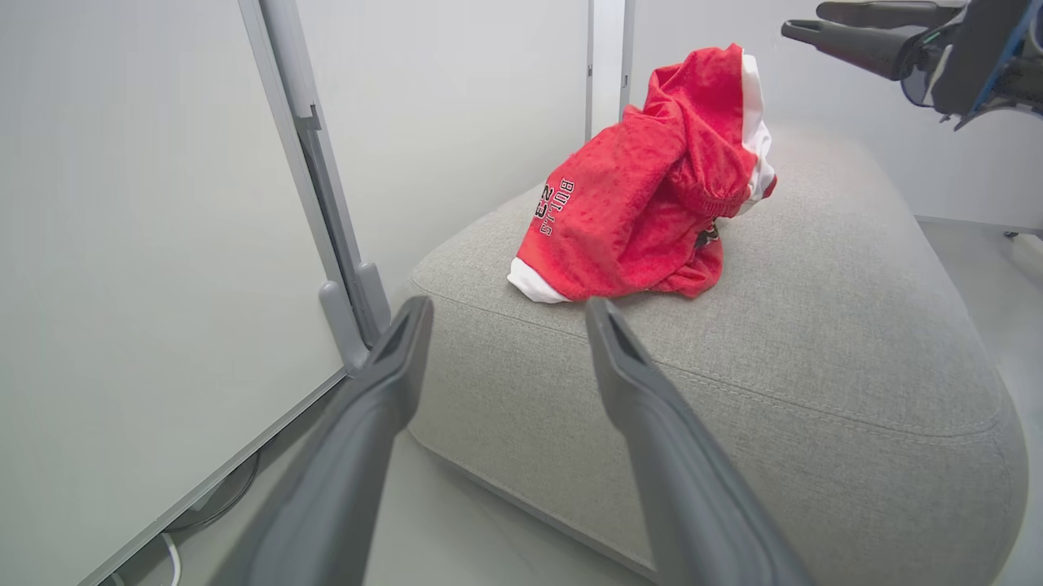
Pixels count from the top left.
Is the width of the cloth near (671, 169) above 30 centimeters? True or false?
False

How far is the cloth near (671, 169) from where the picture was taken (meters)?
0.316

